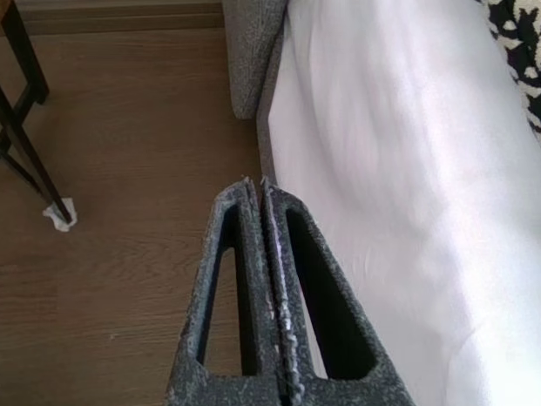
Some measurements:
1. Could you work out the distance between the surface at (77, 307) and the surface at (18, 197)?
8.3 in.
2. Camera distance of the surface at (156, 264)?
33.3 in.
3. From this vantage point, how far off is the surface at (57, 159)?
35.4 in.
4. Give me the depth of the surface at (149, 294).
32.5 in.
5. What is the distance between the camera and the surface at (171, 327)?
32.2 in.
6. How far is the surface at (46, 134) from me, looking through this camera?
36.1 in.
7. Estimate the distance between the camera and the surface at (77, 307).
31.8 in.
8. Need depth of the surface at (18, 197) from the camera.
34.0 in.
